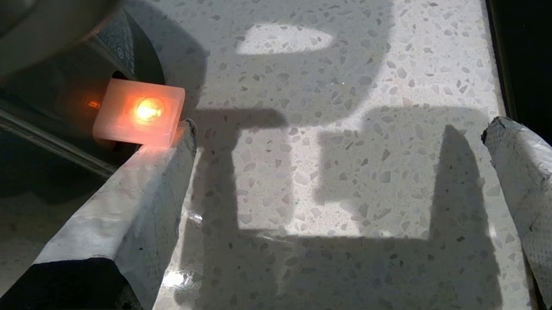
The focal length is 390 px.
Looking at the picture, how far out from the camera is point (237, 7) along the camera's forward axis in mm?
166

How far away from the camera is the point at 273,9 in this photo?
16.4 cm

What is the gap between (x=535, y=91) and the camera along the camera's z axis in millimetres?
138

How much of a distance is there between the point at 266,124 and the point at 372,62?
5.0 centimetres

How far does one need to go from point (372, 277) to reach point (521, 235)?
4.9 centimetres

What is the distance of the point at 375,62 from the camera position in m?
0.152

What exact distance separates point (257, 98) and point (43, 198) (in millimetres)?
79

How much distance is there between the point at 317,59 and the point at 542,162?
0.301ft

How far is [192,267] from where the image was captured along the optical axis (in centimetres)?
13.4

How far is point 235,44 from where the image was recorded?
0.160 metres

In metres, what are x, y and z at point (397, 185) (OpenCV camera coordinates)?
(0.044, 0.011, 0.135)

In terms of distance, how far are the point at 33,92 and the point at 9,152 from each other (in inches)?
0.58

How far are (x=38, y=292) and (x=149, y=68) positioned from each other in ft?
0.305

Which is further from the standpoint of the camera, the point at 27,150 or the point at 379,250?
the point at 379,250

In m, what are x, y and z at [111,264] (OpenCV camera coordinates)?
(-0.030, 0.020, 0.073)

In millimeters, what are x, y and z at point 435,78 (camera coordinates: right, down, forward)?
(63, -31, 147)

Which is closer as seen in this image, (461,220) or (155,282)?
(155,282)

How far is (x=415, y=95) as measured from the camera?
145 millimetres

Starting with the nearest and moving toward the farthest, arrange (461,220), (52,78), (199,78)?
1. (52,78)
2. (461,220)
3. (199,78)

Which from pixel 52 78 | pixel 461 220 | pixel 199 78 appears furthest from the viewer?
pixel 199 78

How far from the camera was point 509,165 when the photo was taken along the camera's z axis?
10.3 cm

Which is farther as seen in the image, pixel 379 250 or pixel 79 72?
pixel 379 250

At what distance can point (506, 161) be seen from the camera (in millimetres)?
105
